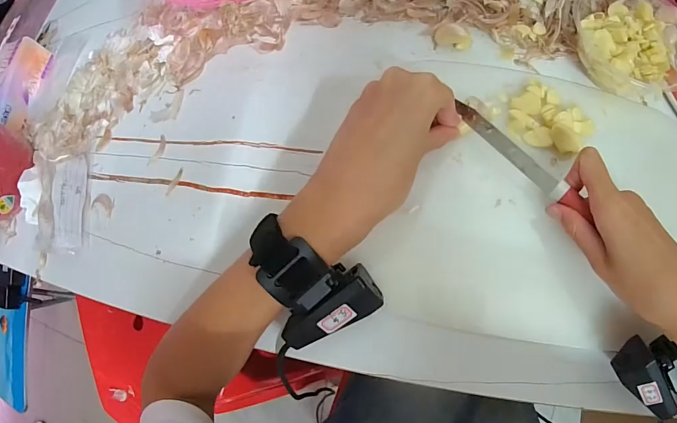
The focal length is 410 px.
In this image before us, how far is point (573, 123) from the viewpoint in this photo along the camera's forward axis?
27.6cm

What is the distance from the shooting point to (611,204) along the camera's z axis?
0.674 ft

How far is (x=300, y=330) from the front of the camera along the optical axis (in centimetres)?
26.6

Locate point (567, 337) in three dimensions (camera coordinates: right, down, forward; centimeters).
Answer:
(16.7, 8.9, 25.7)

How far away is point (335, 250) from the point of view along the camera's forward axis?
0.23 metres

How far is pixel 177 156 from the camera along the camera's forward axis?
1.175 ft

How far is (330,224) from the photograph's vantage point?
0.750 feet

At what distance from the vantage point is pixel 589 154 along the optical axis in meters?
0.22

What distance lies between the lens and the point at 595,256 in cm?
21.9

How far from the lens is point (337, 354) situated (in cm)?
28.6

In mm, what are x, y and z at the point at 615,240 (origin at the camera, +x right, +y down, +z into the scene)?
(161, 12, 202)

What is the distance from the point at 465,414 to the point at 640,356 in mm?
243

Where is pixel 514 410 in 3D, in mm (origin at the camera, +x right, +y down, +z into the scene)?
(200, 229, 403)
